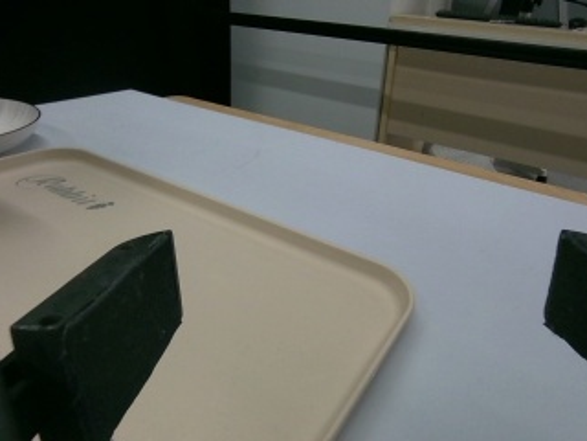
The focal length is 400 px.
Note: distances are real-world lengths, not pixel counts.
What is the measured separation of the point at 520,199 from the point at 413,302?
0.22m

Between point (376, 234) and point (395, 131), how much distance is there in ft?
4.10

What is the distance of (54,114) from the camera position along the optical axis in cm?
55.2

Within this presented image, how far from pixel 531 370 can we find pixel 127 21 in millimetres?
1183

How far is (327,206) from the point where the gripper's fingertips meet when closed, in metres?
0.23

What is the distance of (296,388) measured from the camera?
18.1 cm

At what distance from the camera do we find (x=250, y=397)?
177 millimetres

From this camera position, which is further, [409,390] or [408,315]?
[408,315]

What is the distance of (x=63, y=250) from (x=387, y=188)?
268 millimetres

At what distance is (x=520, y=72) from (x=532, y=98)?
0.09 m

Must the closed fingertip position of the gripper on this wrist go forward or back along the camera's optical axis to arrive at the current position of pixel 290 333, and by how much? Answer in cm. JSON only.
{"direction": "forward", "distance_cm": 9.9}

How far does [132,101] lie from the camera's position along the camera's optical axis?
2.061 feet

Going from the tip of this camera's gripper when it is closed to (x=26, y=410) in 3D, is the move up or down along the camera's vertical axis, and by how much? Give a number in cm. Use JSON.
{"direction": "down", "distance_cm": 2.1}

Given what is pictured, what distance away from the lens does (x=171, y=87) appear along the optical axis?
48.70 inches

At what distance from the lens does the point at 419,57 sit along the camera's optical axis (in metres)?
1.30

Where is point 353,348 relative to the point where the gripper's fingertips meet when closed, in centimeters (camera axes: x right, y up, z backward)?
(1.2, -5.9, -9.1)

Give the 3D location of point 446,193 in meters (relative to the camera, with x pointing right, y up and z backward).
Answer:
(0.147, 0.026, -0.371)

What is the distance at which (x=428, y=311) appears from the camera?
0.23 meters

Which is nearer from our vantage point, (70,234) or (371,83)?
(70,234)

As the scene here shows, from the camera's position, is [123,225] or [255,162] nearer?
[123,225]

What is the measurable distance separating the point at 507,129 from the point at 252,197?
1.19 m

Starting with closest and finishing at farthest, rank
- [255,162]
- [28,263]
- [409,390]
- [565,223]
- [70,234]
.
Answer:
[409,390] → [28,263] → [70,234] → [565,223] → [255,162]

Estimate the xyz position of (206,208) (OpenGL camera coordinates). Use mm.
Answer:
(-67, 9, -321)

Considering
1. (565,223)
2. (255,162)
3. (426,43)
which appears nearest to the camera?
(565,223)

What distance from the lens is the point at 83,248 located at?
27.7 cm

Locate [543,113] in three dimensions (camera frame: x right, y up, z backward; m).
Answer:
(0.774, 0.332, -1.164)

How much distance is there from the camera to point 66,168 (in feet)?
1.29
